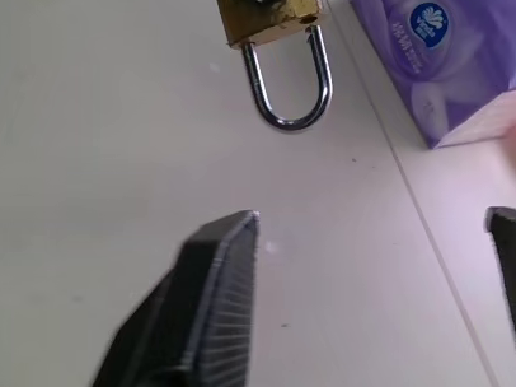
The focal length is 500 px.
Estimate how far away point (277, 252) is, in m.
0.225
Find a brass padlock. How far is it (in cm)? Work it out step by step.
Position in the image: (253, 23)
Edge pixels: (229, 41), (323, 11)
Size in the image = √((323 - 229)² + (41 - 11)²) = 99 px
True size ≈ 2.6 cm
Depth = focal length × true size / size in the image = 500 × 2.6 / 99 = 13.1 cm
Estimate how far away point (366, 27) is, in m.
0.342
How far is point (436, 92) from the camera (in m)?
0.305
